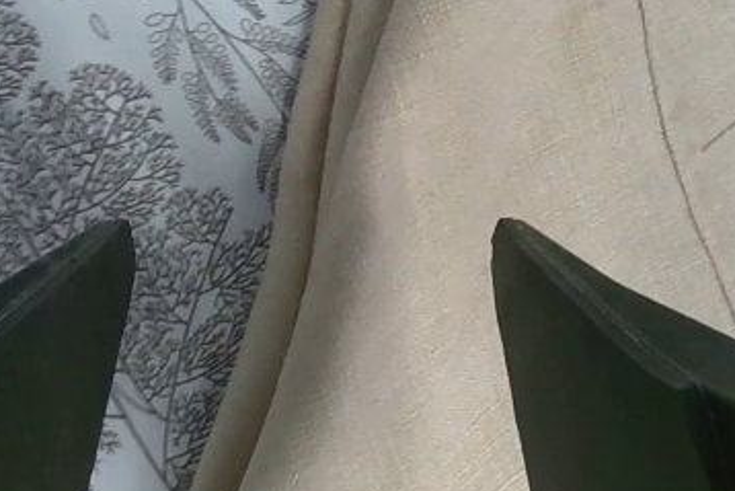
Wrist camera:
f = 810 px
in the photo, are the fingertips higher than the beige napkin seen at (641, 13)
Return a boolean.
False
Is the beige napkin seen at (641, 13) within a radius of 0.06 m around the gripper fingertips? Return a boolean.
False
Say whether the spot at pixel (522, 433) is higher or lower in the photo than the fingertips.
Lower
